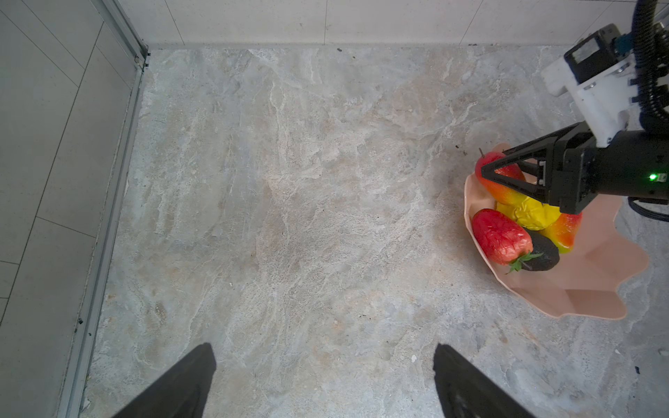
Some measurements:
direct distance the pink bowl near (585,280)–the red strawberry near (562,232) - 8.1 centimetres
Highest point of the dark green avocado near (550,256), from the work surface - 4.0 centimetres
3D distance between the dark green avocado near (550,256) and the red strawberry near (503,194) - 10.0 centimetres
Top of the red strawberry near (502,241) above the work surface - 4.7 centimetres
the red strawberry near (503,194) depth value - 36.0 centimetres
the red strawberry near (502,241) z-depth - 33.3 centimetres
